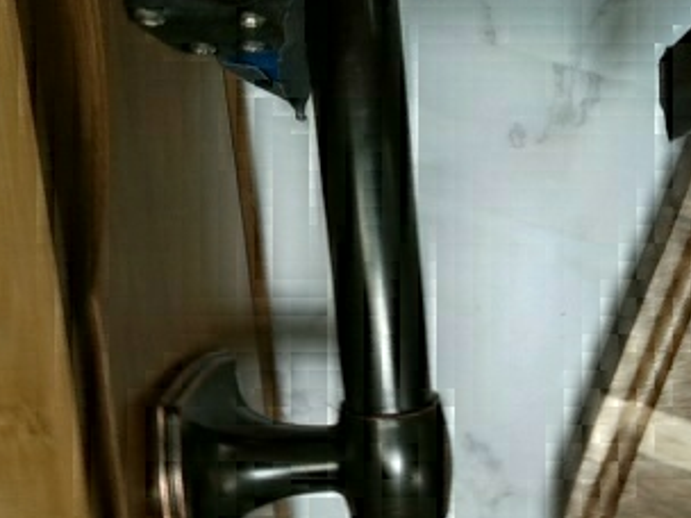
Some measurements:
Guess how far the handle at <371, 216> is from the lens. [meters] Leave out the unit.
0.151
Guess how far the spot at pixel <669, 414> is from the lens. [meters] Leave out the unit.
0.215
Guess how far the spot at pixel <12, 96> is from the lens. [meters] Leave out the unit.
0.117
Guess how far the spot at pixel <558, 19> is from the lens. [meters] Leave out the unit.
0.217
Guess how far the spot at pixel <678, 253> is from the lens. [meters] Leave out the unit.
0.209
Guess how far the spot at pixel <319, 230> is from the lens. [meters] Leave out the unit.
0.239
